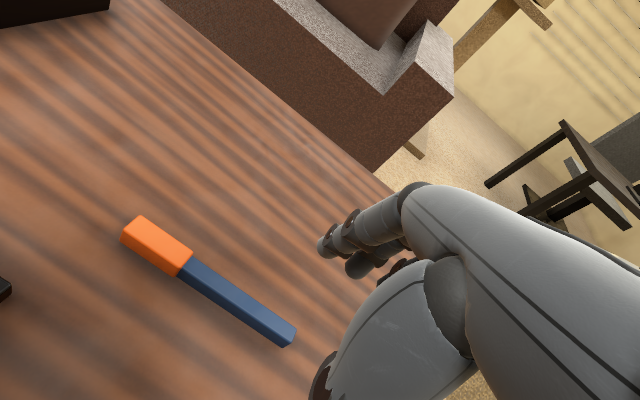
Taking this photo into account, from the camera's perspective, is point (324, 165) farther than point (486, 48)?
No

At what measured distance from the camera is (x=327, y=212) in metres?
0.373

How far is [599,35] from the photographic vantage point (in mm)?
3906

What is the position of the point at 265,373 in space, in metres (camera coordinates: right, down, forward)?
(-0.038, 0.121, 0.237)

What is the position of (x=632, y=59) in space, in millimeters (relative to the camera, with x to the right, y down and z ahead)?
(3633, -1633, 3957)

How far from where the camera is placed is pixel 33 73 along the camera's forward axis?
26.7 centimetres

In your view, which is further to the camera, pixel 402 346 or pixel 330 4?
pixel 330 4

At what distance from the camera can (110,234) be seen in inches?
9.10

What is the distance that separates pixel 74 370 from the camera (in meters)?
0.181

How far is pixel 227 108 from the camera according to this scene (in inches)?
14.88

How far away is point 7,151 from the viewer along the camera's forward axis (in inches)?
8.83

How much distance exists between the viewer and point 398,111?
1203 mm

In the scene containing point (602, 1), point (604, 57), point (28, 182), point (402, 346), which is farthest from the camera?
point (604, 57)

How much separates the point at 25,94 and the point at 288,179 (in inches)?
8.85

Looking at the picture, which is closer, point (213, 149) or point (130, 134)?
point (130, 134)

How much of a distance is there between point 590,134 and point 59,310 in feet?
19.060

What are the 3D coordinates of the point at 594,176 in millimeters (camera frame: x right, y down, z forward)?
(1673, -143, 2075)

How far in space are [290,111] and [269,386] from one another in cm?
32.5

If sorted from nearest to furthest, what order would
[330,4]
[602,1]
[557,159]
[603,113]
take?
[330,4] < [602,1] < [603,113] < [557,159]

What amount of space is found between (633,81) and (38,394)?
18.748 ft

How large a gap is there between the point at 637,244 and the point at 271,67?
4526mm

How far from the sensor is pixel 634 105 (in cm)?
420.5

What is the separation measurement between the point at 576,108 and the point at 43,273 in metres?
5.600
